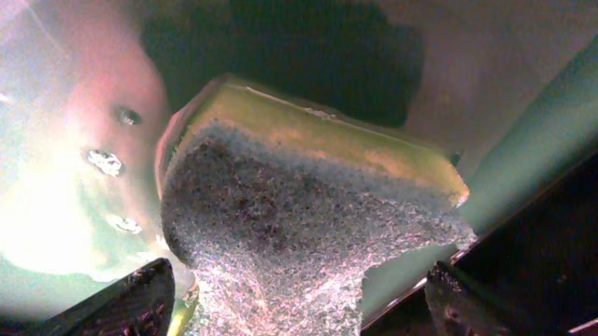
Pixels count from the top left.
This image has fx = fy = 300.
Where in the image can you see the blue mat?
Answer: No blue mat in view, so I can't say.
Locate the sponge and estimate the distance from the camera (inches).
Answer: 279,187, 2 inches
